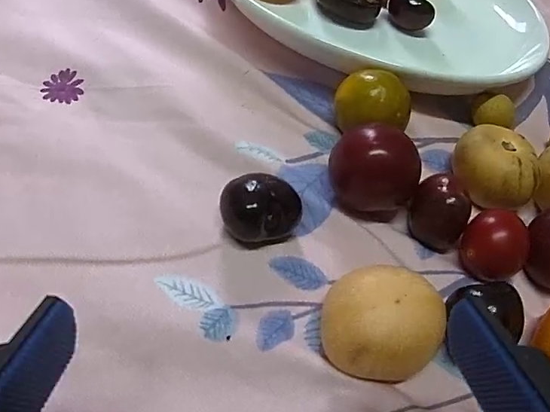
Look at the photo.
> A graduated filter darkens the photo progressively toward its top edge. Which of the pale round fruit at <383, 324> or the dark plum gets darkened more?
the dark plum
> From the viewpoint of someone standing in front of the camera but facing toward the lens, on which side, left or right, does the dark plum sit relative to the pale round fruit at <383, 324>?
right
> If the white plate at <494, 44> were slid straight up to the top edge of the photo, would it still be in the right half?
yes
> To stack the dark plum on top of the pale round fruit at <383, 324>, which way across the picture must the dark plum be moved, left or right?
right
